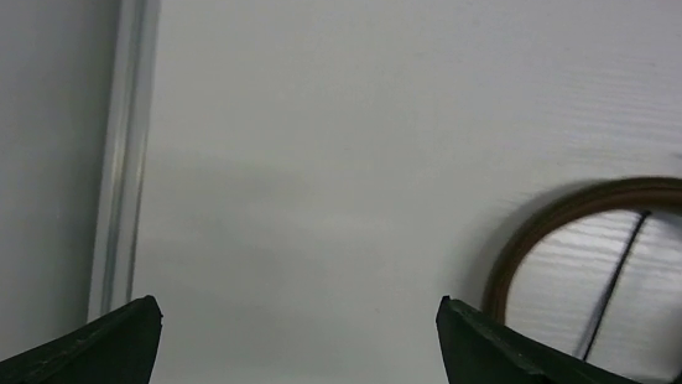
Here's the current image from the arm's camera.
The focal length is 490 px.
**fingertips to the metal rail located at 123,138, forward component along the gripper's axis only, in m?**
approx. 0.173m

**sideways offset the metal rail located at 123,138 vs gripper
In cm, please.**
left 11.7cm

